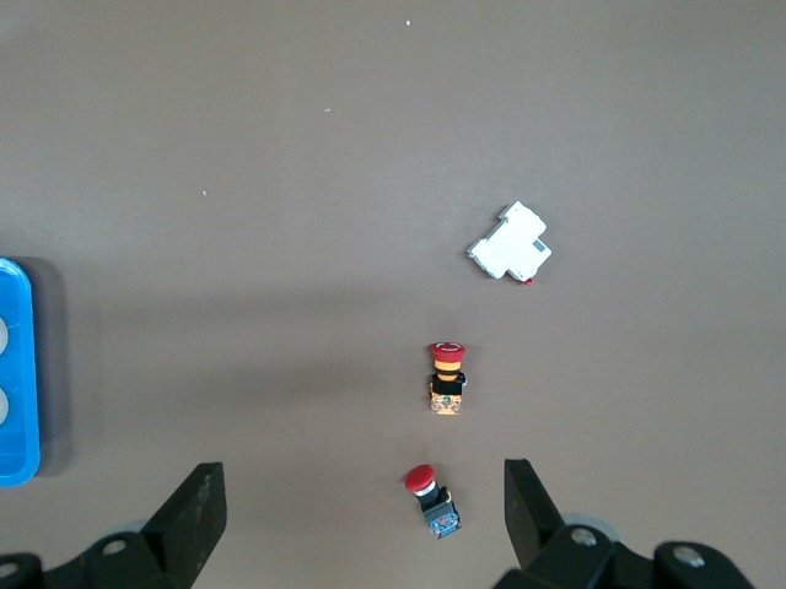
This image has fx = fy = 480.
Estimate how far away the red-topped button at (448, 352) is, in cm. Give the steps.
Actual size: about 3.5 cm
Endpoints: (432, 352), (464, 352)
Apparent size = 464 - 432 = 32 px
Depth = focal length * actual size / apparent size = 480 * 3.5 / 32 = 52.5 cm
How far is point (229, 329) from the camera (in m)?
0.55
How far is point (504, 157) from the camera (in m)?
0.53
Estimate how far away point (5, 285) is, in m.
0.54
